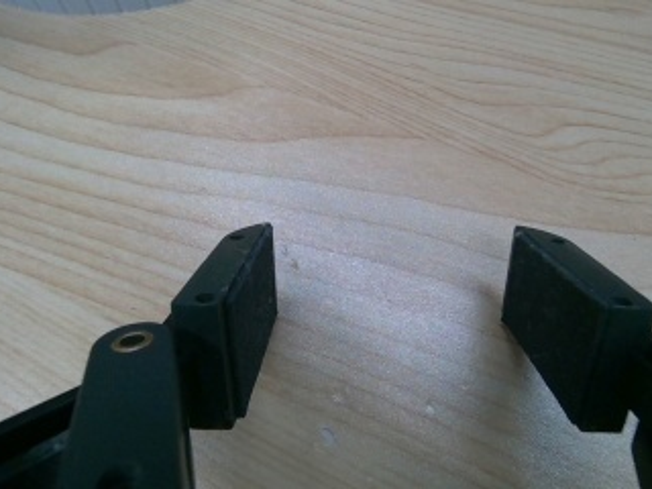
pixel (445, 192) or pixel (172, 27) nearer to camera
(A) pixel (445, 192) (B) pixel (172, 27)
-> A
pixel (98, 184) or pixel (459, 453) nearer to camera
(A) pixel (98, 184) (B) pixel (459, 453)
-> B
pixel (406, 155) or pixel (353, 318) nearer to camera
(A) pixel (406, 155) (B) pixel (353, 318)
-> B
